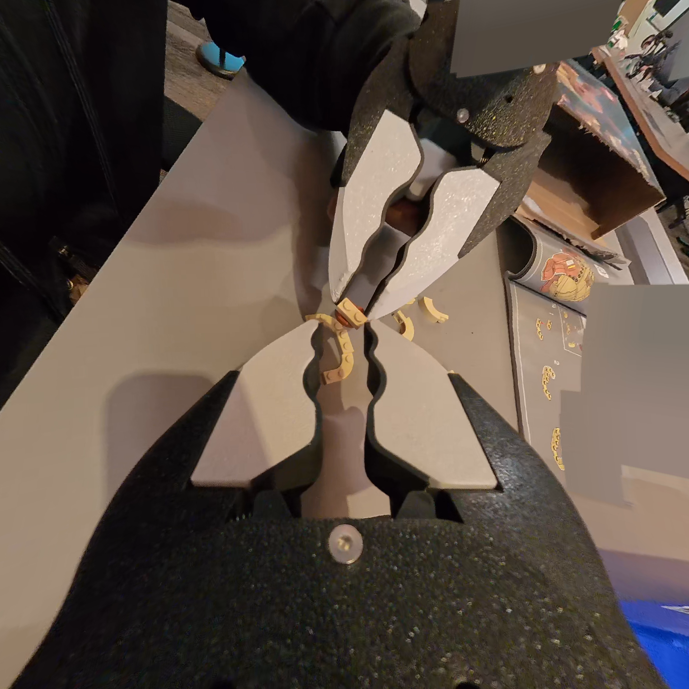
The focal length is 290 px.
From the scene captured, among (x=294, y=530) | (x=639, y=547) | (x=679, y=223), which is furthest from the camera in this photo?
(x=679, y=223)

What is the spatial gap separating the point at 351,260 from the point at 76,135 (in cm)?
14.4

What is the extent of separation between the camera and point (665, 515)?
0.260 m

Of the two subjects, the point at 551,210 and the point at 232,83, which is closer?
the point at 232,83

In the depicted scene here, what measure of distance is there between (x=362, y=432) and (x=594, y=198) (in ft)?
1.852

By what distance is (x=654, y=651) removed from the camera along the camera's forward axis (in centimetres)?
13.3

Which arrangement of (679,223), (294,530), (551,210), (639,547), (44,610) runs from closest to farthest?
(294,530)
(44,610)
(639,547)
(551,210)
(679,223)

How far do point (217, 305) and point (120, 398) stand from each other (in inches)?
2.72

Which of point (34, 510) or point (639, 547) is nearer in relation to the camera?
point (34, 510)

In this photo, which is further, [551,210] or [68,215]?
[551,210]

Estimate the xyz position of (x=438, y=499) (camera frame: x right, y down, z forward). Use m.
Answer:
(0.021, 0.034, 0.063)

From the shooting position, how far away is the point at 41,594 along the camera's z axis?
108 millimetres

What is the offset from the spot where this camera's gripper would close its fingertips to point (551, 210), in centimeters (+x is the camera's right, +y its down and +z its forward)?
(29.0, -17.8, 26.0)

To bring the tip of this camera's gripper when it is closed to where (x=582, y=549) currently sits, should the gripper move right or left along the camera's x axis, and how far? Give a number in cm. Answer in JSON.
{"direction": "right", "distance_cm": 4.4}

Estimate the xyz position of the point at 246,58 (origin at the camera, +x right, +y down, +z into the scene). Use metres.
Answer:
(-0.084, -0.246, 0.248)

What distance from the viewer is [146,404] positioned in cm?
14.3

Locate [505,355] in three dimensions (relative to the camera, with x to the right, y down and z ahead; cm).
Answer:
(14.3, 0.9, 25.8)

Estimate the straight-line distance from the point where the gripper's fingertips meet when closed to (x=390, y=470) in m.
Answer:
0.085

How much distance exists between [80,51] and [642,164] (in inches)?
23.41

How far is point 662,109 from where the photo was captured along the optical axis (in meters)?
2.194

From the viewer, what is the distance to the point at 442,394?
8.7cm

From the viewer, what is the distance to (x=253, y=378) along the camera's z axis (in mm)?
91

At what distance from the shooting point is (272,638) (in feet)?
0.131

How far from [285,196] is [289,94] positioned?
97 mm

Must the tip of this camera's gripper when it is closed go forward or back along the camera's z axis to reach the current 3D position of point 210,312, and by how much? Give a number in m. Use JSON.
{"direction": "forward", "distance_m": 0.028}

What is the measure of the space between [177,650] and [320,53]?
30.6 centimetres

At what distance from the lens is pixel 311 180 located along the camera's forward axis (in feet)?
0.809
